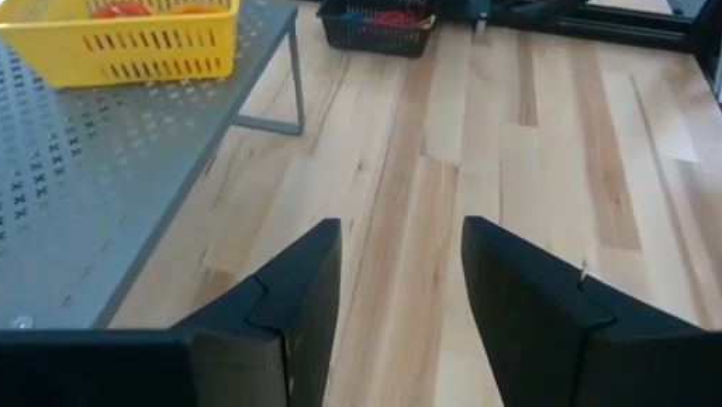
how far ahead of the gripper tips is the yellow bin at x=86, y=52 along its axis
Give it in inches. 8.0 in
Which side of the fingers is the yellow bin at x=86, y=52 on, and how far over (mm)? 194 mm to the left
